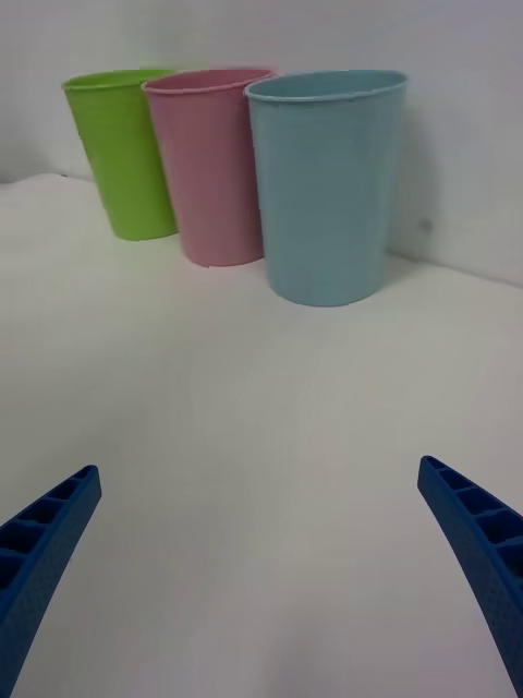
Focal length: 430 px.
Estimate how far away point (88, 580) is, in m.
0.282
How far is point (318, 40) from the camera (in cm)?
50.1
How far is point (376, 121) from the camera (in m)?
0.389
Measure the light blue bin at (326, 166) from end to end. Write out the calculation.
Physical size ≈ 26.6 cm
Opposite edges: (325, 72), (325, 305)
Size in pixels = 305 - 72 = 233 px
